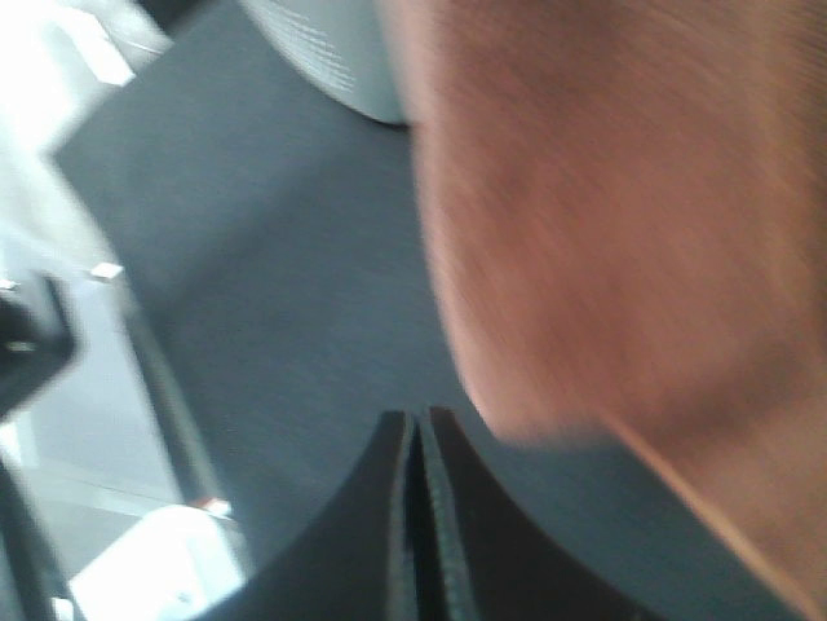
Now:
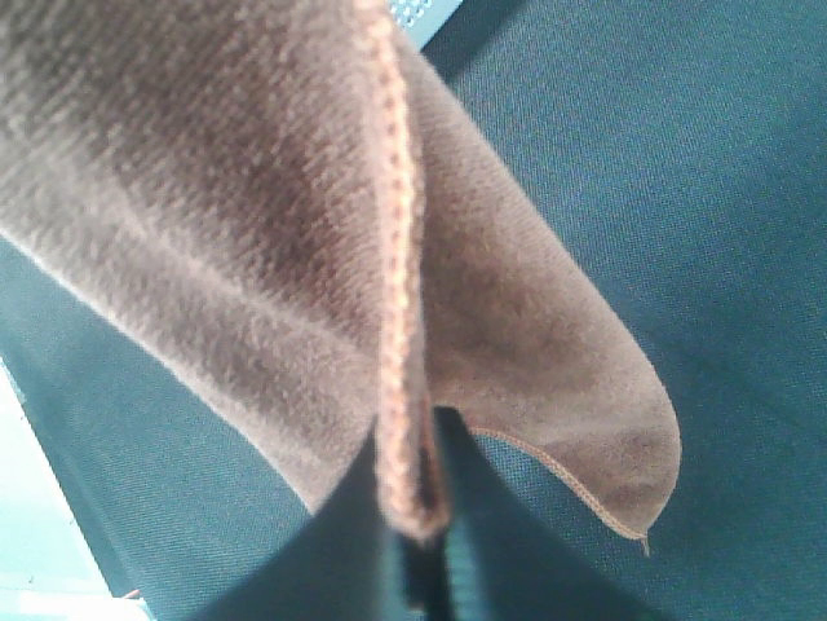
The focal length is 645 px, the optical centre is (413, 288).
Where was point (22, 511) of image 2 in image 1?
[116, 417]
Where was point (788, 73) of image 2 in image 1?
out of view
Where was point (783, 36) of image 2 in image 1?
out of view
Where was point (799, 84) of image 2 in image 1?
out of view
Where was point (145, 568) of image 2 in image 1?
[236, 482]
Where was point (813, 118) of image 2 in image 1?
out of view
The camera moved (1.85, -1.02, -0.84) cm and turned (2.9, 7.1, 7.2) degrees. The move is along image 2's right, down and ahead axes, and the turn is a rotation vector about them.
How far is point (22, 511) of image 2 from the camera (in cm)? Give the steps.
Match in image 1: (116, 417)
Lens distortion: small
Corrected for the turn = (116, 417) rotated by (-2.9, -7.1, -7.2) degrees = (31, 506)
Parallax in x = 31 − 22 = 9 px, too small to triangulate
Estimated depth ≈ 114.6 cm
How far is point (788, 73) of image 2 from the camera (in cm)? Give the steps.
Match in image 1: out of view, so can't triangulate
Estimated depth ≈ 39.4 cm
